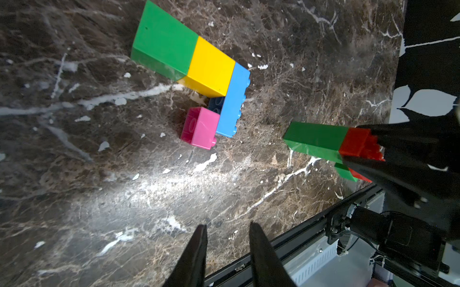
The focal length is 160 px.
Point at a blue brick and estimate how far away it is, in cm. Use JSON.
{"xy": [230, 111], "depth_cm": 15.2}
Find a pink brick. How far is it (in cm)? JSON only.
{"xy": [202, 121], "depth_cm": 13.8}
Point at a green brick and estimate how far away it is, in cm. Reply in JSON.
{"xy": [165, 41], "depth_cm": 11.5}
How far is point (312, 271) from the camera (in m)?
0.346
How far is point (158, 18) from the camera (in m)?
0.111
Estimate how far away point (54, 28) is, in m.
0.107
